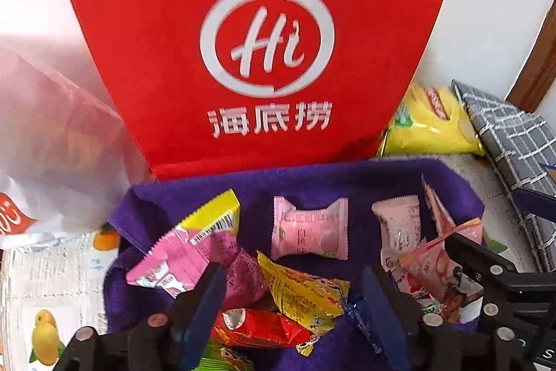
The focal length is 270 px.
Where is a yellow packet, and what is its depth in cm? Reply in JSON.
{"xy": [304, 292], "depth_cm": 15.0}
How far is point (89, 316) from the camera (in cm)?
18.3
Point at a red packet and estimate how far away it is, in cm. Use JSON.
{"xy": [261, 332], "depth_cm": 14.8}
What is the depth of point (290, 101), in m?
0.185
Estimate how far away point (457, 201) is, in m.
0.241
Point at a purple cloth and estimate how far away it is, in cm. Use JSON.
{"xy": [334, 366], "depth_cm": 18.3}
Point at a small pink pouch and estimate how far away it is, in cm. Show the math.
Pixel: (311, 229)
Opposite edges: (272, 228), (347, 228)
Size in the image = 347 - 272 = 75 px
Actual size ≈ 6.5 cm
Depth = focal length × actual size / size in the image = 270 × 6.5 / 75 = 23.4 cm
